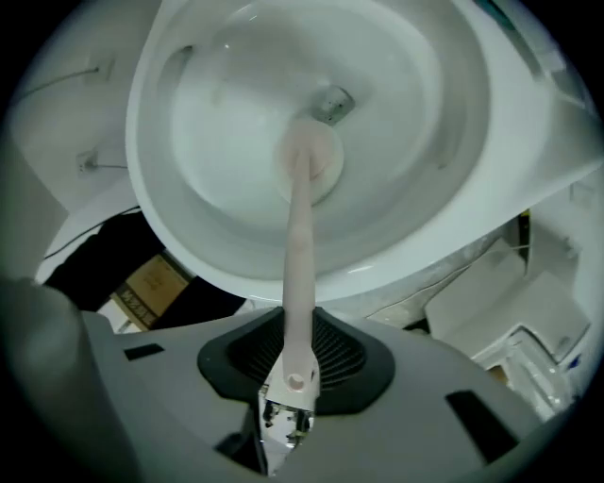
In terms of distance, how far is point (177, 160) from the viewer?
156 mm

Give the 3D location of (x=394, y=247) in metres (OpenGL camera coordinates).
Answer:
(0.066, -0.005, -0.092)

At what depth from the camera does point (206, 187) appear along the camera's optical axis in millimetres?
185

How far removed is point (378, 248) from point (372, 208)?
0.066 meters

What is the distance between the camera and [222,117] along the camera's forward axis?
6.10 inches

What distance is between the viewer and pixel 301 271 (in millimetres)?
112

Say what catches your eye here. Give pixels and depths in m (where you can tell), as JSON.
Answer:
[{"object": "toilet brush", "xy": [299, 236], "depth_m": 0.121}, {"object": "bowl", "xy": [217, 113]}]

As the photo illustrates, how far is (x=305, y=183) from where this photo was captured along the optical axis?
0.473 ft

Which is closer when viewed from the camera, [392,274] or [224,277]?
[392,274]

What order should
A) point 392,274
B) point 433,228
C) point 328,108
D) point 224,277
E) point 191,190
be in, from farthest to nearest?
point 328,108, point 191,190, point 224,277, point 392,274, point 433,228

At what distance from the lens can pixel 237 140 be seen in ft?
0.586

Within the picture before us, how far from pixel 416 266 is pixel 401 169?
10.3cm

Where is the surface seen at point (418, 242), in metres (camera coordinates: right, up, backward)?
(0.083, -0.002, -0.085)

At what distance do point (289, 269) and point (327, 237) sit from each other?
0.079 metres

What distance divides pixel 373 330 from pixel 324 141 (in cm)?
20.7

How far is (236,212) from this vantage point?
0.661 feet

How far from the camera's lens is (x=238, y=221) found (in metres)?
0.202

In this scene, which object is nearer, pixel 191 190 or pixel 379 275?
pixel 379 275
